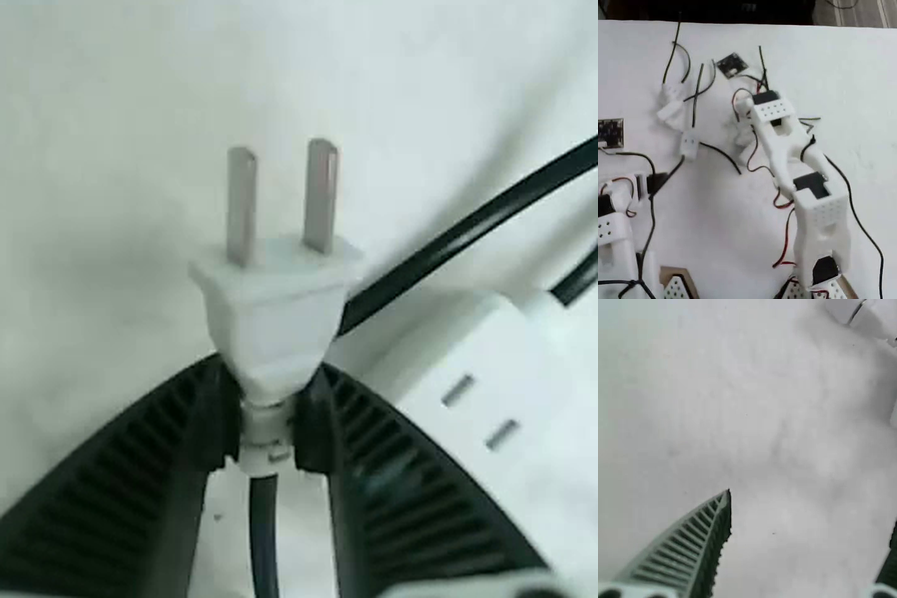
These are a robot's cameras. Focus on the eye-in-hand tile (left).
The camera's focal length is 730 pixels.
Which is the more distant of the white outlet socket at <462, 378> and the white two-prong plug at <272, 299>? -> The white outlet socket.
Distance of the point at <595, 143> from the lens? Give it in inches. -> 5.2 in.
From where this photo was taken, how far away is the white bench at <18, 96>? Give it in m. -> 0.135 m.
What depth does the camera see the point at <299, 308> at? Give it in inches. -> 4.5 in.
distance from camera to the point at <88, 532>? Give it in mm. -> 91 mm.
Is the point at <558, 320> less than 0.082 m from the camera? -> No.
